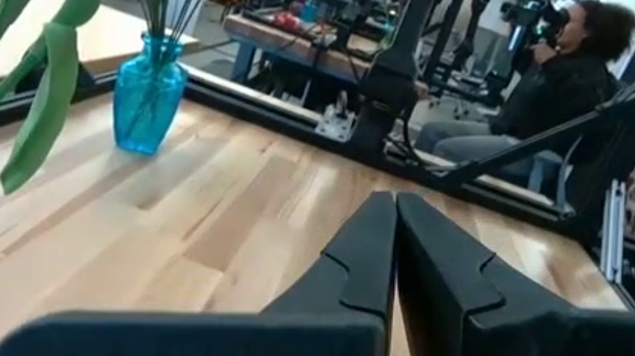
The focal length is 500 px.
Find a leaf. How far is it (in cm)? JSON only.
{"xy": [43, 122], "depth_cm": 21.8}
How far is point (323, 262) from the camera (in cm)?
7.2
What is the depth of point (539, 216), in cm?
75.8
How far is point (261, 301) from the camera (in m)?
0.382
